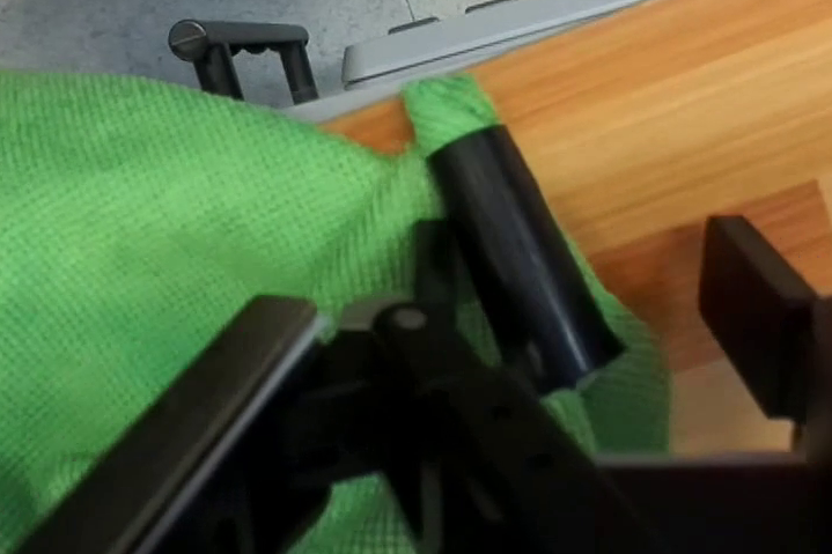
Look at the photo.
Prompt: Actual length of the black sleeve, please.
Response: At full length, the black sleeve measures close to 5.4 cm.

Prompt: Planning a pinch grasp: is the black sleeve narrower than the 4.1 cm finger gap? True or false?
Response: True.

